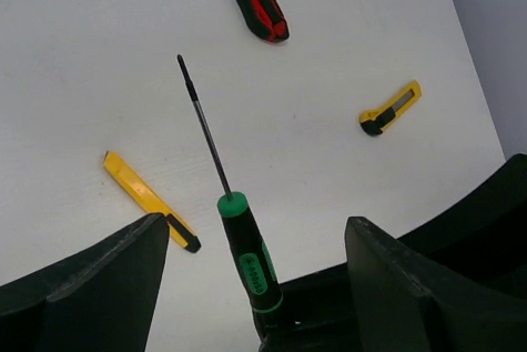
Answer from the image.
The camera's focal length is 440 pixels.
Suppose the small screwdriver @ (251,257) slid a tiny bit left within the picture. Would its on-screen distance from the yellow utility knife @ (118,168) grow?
no
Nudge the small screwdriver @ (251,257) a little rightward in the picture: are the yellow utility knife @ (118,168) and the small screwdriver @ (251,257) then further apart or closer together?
further apart
